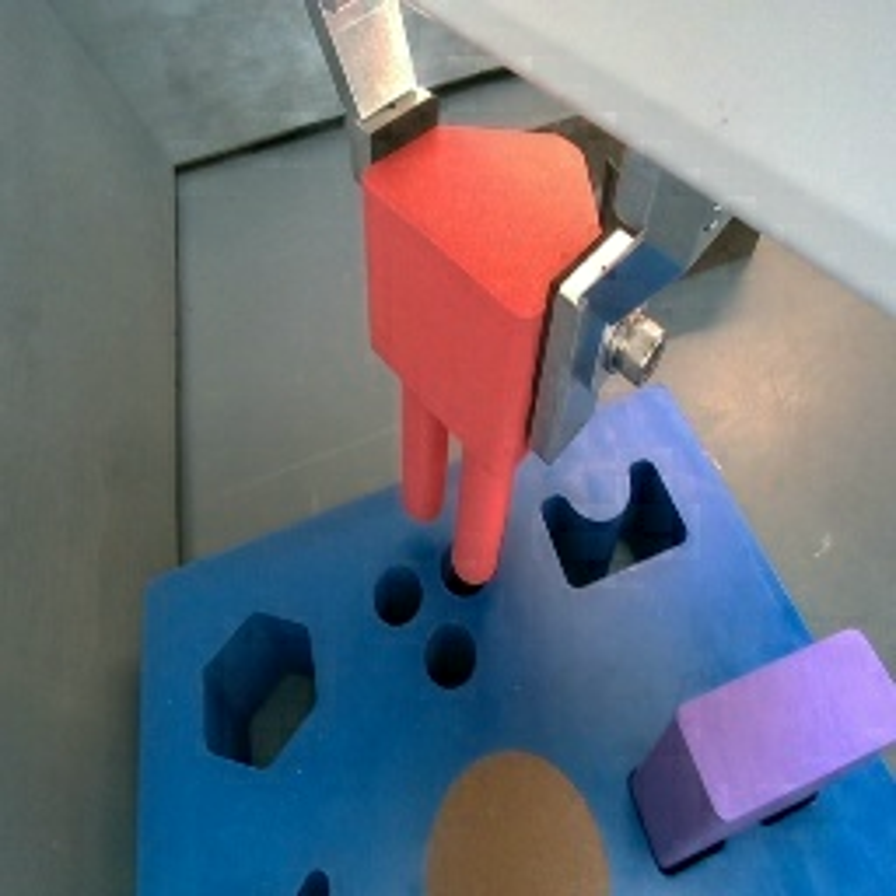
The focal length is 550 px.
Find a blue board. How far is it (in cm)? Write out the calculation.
Location: (565, 659)
Endpoints: (145, 642), (806, 642)
Span in the image = 806 - 145 = 661 px
Real span ~ 23.9 cm
Depth = focal length * real span / span in the image = 550 * 23.9 / 661 = 19.9 cm
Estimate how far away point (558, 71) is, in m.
0.080
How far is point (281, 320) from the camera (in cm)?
35.3
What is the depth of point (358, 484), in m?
0.291
